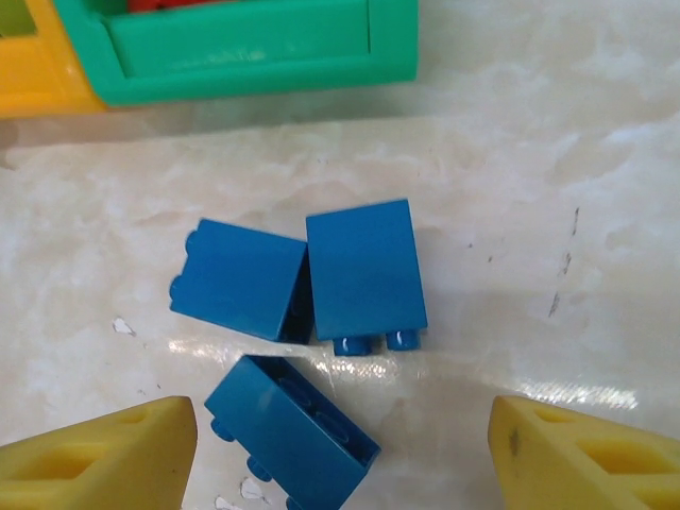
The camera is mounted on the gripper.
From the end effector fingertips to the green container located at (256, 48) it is 0.12m.
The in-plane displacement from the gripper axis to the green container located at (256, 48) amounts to 0.03m left and 0.08m up.
